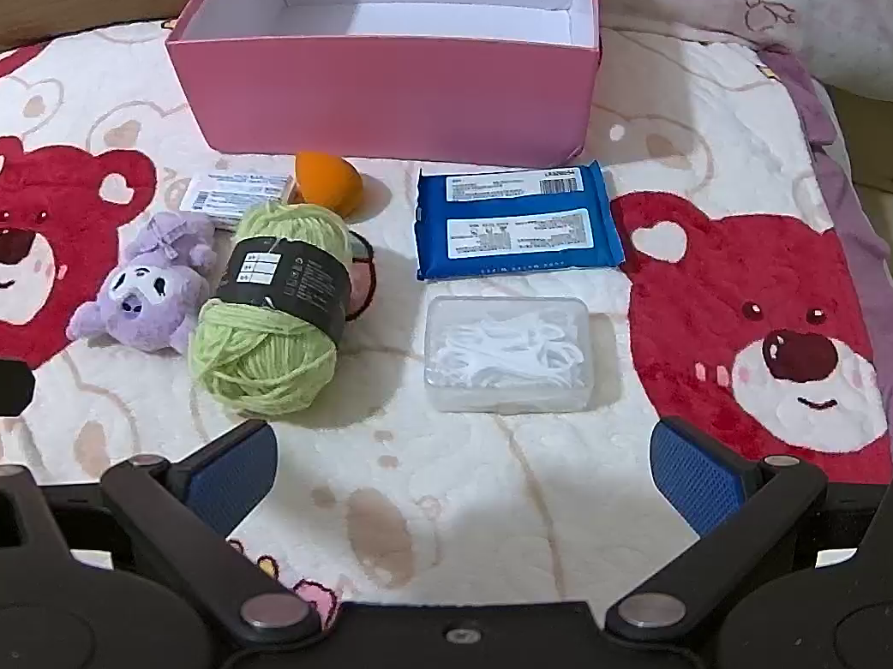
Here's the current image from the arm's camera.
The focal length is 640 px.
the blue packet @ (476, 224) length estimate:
5.0 inches.
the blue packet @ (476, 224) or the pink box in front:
The blue packet.
